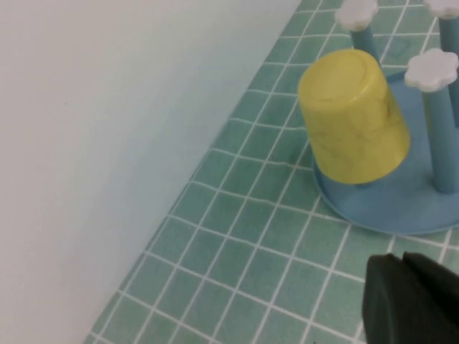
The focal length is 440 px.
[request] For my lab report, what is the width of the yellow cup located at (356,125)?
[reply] 0.064 m
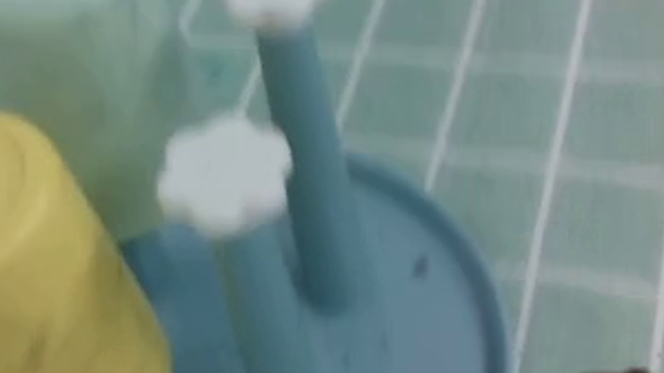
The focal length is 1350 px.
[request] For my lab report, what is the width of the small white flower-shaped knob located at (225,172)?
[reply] 0.029 m
